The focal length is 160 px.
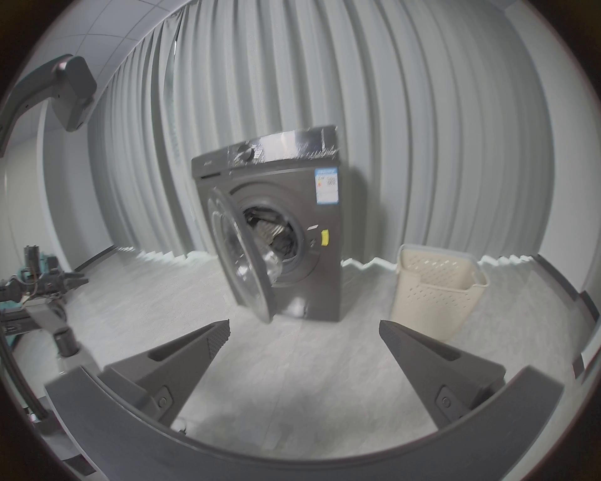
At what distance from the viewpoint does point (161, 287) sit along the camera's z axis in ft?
3.70

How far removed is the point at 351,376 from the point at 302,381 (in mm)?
192

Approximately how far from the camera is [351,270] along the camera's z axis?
1153mm

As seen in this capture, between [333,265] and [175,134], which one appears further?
[175,134]

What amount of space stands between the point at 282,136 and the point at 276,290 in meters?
0.64

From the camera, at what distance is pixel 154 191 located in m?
1.17

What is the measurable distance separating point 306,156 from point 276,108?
0.77m

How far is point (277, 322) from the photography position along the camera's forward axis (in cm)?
80.6

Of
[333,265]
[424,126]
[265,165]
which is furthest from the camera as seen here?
[424,126]

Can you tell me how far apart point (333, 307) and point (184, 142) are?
64.95 inches

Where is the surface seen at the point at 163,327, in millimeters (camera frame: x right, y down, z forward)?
(-859, 550, 750)

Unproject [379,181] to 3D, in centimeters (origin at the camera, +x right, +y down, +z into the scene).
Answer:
(52.4, -38.9, 97.2)

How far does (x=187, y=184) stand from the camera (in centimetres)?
121.2

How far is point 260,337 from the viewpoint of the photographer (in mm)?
721

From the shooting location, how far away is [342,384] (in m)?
0.48

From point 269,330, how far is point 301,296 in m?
0.27

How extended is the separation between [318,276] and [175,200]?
1.52 m

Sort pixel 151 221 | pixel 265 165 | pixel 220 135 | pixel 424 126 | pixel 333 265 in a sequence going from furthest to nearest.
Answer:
1. pixel 151 221
2. pixel 220 135
3. pixel 424 126
4. pixel 333 265
5. pixel 265 165

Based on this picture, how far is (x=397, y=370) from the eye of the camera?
480mm

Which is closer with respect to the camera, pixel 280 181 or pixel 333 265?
pixel 280 181

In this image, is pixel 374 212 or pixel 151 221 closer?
pixel 374 212

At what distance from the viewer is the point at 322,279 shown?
0.64m

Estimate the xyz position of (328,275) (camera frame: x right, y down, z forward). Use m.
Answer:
(0.111, 0.137, 0.625)
